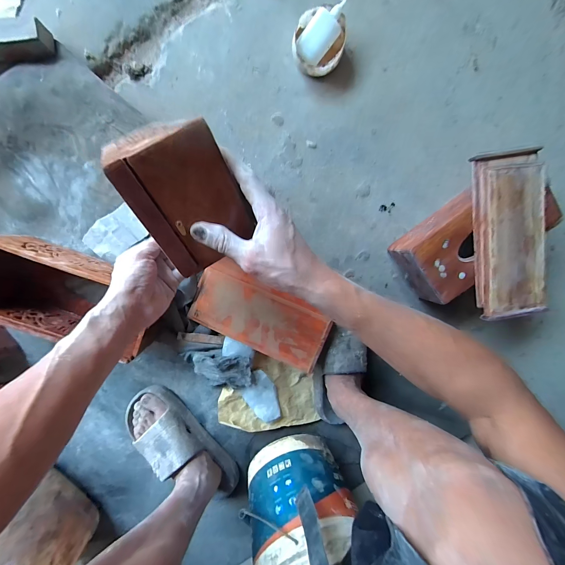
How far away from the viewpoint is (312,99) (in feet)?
1.645

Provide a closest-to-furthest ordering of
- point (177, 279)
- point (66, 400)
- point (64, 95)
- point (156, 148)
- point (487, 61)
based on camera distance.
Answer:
1. point (156, 148)
2. point (66, 400)
3. point (177, 279)
4. point (64, 95)
5. point (487, 61)

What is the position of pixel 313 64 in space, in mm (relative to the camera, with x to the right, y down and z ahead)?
(55, -383, 467)

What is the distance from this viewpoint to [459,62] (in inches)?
20.06

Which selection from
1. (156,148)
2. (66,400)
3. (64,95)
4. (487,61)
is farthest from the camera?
(487,61)

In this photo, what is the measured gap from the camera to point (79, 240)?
0.481 metres

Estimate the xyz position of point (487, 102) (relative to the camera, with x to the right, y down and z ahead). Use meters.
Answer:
(0.400, -0.352, 0.521)

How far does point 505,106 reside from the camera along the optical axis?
20.62 inches

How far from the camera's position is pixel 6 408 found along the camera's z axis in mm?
221

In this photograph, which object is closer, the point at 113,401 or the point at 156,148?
the point at 156,148

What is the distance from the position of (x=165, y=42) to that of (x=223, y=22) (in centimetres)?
11.0

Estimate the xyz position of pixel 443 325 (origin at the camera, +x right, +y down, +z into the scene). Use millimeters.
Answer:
(164, 44, 271)

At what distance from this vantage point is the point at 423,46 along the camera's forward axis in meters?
0.498

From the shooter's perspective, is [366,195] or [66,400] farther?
[366,195]

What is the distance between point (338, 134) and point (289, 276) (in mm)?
395

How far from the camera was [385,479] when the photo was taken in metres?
0.243

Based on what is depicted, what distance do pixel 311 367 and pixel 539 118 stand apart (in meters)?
0.677

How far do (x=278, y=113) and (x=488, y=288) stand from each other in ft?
1.621

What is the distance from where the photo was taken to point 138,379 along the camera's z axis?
0.536 metres

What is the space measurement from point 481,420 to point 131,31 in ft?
2.517

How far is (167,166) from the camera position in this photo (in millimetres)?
230

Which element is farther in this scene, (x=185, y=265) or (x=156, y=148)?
(x=185, y=265)

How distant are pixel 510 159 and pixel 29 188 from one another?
0.823 meters
